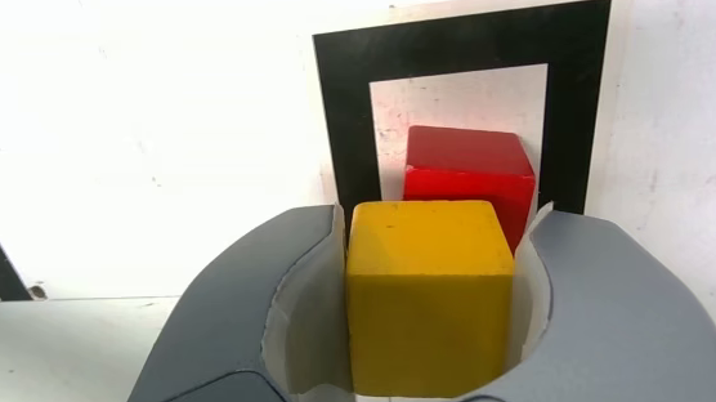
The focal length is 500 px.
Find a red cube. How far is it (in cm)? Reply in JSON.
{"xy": [469, 178], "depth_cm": 15.1}
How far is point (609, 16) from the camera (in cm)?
16.1
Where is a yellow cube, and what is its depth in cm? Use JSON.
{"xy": [428, 295], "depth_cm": 11.3}
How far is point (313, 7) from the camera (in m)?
0.17
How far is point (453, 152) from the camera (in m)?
0.17
